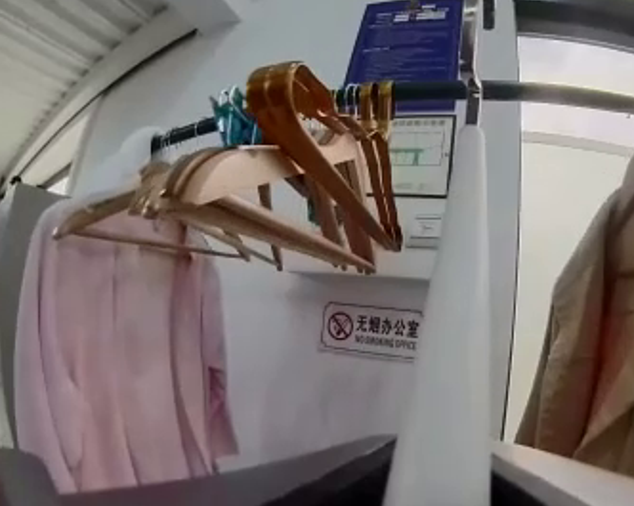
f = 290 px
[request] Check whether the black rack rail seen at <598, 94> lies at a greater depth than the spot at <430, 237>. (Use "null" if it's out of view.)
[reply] no
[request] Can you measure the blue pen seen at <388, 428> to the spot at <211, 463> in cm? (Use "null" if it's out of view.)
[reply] null
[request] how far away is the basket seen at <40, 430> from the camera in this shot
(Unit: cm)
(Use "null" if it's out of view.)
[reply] null
